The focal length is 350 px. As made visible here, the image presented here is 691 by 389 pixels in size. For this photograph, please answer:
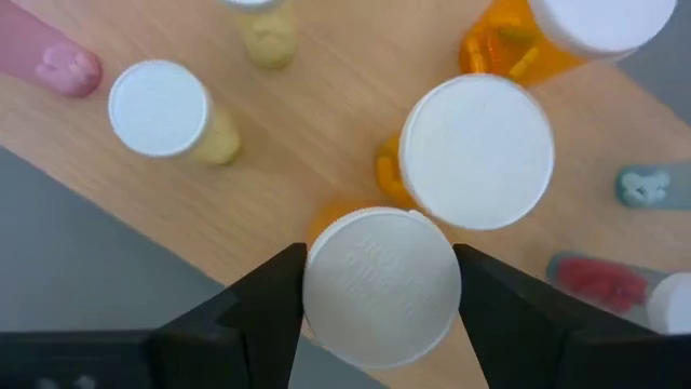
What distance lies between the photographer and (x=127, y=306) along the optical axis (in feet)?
0.530

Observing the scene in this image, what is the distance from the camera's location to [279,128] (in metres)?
0.126

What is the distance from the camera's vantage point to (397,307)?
90mm

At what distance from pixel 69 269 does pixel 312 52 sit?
147mm

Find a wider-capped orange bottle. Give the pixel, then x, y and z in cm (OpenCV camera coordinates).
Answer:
(474,151), at (2.9, -1.1, 8.1)

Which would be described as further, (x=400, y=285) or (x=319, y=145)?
(x=319, y=145)

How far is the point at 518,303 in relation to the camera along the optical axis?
7.1cm

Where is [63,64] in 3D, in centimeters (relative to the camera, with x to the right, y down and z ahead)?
(-9.0, -4.2, 10.8)

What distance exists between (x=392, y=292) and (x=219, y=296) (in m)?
0.042

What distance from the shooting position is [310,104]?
0.127 metres

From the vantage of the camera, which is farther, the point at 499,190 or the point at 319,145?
the point at 319,145

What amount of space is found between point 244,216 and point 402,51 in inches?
3.32

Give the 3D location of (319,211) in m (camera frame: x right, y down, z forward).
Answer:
(-0.011, 0.005, 0.128)

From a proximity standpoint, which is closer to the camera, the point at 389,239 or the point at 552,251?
the point at 389,239

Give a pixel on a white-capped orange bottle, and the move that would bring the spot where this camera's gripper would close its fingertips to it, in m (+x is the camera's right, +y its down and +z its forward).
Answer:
(380, 286), offset (-0.002, 0.004, -0.020)

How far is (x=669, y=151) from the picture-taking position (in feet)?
0.474

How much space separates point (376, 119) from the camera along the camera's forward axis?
13.0 centimetres

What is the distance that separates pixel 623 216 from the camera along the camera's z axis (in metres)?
0.144

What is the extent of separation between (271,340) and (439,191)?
0.049 m
